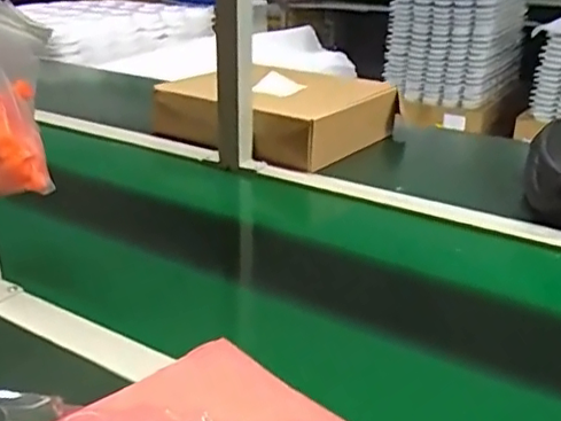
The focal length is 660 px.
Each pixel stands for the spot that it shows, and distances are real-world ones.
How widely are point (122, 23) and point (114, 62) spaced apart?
0.491 feet

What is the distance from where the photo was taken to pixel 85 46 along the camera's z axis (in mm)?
1822

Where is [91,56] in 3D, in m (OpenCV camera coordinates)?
(-0.521, -0.423, 1.823)

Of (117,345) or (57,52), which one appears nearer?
(117,345)

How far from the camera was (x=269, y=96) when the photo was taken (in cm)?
104.6

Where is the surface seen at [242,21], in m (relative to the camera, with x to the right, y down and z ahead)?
(-0.052, -0.259, 0.907)

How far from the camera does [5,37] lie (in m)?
0.69

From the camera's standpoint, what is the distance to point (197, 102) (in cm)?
104.9

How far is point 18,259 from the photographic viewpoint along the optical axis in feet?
2.76

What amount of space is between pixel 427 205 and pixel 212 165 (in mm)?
326

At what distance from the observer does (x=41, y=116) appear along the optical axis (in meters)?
1.18

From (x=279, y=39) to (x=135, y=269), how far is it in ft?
4.36

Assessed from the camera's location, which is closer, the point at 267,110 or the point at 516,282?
the point at 516,282

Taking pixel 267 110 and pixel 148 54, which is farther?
pixel 148 54

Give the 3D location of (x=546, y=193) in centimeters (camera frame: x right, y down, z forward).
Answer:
(32.4, -2.1, 81.1)

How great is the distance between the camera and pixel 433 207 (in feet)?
2.83

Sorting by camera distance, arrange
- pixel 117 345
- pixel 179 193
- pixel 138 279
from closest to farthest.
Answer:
1. pixel 117 345
2. pixel 138 279
3. pixel 179 193

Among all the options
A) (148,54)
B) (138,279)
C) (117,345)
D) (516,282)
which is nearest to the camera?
(117,345)

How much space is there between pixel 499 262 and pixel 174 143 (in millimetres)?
547

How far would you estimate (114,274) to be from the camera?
0.89 meters

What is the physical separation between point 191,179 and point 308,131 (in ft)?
0.65

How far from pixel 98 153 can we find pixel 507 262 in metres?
0.66

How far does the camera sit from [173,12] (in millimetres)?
2114
